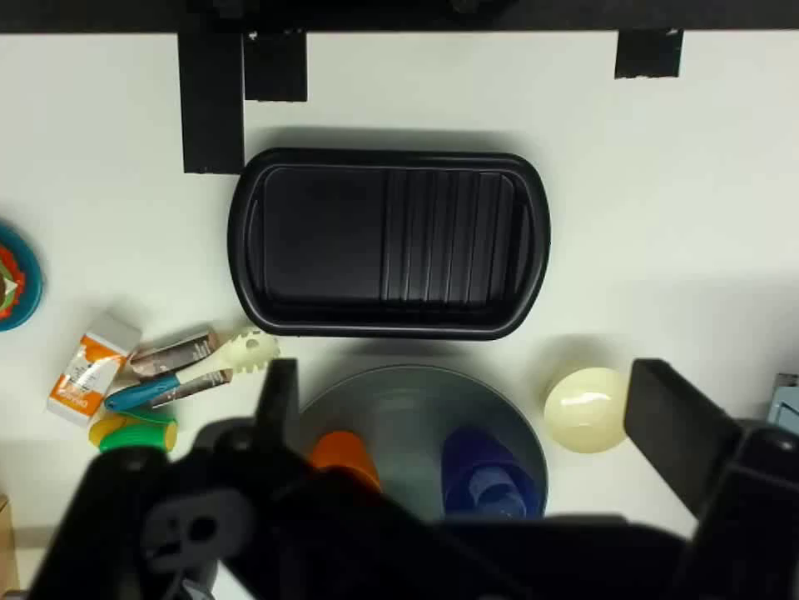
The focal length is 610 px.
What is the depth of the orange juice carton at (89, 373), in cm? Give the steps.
Actual span ~ 9.1 cm
Edge pixels: (63, 416), (121, 322)
Span in pixels = sqrt((121 - 63)**2 + (416 - 322)**2) = 110 px
Depth = focal length * actual span / span in pixels = 610 * 9.1 / 110 = 50.5 cm
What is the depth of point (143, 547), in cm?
9.0
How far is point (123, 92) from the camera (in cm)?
48.3
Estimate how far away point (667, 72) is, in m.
0.48
